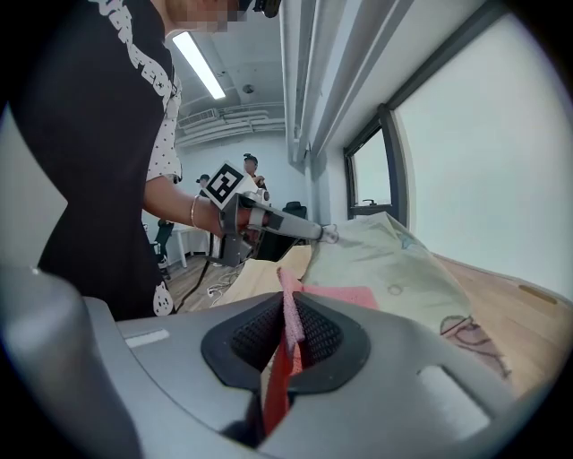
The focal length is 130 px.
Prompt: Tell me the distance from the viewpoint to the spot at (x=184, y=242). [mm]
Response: Somewhere near 2771 mm.

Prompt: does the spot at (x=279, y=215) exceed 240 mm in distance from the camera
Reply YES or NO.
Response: NO

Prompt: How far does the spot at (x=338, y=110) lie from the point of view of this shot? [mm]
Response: I'd say 1036 mm.

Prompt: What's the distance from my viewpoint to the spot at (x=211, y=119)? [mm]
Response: I'd say 2019 mm.

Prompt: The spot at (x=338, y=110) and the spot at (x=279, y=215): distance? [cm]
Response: Straight line: 150.2 cm.

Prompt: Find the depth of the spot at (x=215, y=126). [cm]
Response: Depth: 216.4 cm.

